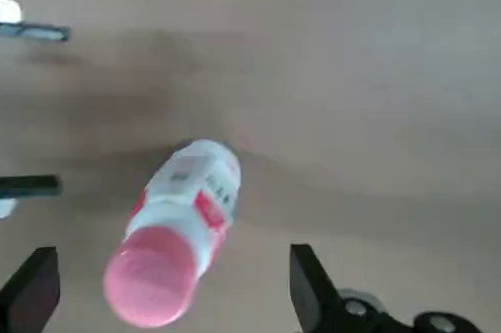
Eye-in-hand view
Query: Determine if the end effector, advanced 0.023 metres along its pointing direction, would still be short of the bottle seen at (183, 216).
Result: yes
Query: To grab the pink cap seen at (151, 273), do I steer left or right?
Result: left
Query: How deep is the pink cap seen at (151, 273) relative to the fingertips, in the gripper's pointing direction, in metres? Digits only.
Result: 0.010
